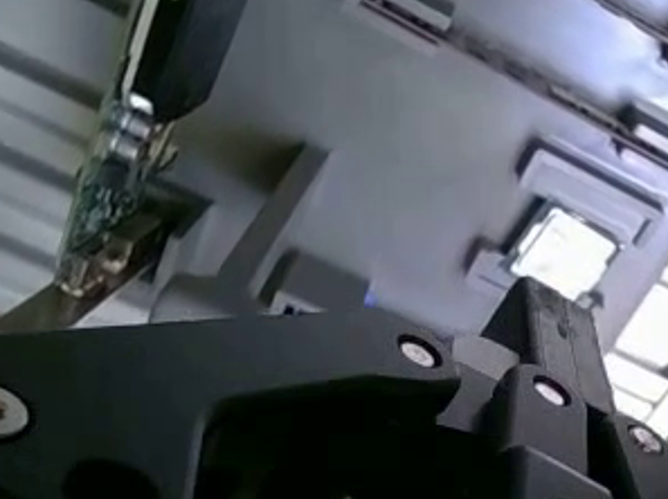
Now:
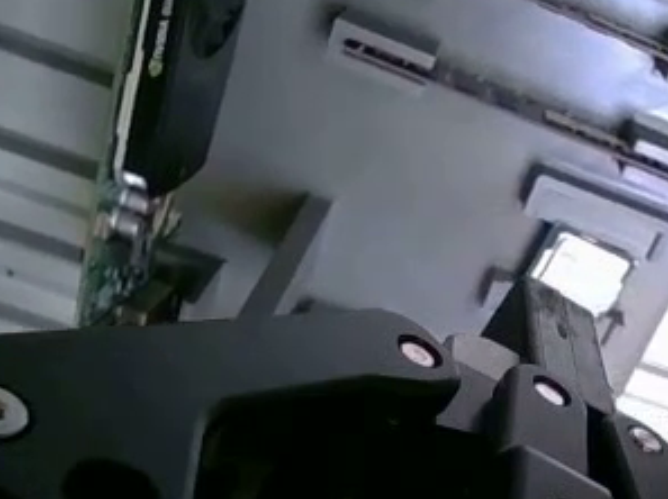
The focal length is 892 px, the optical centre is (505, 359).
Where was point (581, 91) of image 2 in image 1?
[587, 70]
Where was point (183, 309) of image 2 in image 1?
[169, 245]
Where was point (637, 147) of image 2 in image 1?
[637, 131]
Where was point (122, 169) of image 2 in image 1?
[130, 90]
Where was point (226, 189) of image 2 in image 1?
[223, 130]
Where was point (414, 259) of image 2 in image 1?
[404, 220]
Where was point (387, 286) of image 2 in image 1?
[374, 245]
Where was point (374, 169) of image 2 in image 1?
[374, 126]
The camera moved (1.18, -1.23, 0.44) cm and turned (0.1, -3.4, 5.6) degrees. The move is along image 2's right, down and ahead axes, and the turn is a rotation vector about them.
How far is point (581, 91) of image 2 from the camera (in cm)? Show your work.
Same point in image 1: (587, 70)
Lens distortion: small
With the camera's turn undone = (587, 70) rotated by (-0.1, 3.4, -5.6) degrees = (612, 61)
Shift in x = 612 - 581 = 31 px
Pixels from centre = 612 - 505 = 107 px
Depth = (focal length × move right - pixels from centre × move ahead) / shift = (892 × 1.18 - 107 × 0.44) / 31 = (1052.56 - 47.08) / 31 = 1005.48 / 31 = 32.4 cm
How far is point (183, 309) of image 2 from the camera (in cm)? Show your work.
Same point in image 1: (169, 245)
Lens distortion: small
With the camera's turn undone = (169, 245) rotated by (-0.1, 3.4, -5.6) degrees = (219, 279)
Shift in x = 219 - 183 = 36 px
Pixels from centre = 219 - 505 = -286 px
Depth = (focal length × move right - pixels from centre × move ahead) / shift = (892 × 1.18 - (-286) × 0.44) / 36 = (1052.56 - (-125.84)) / 36 = 1178.4 / 36 = 32.7 cm
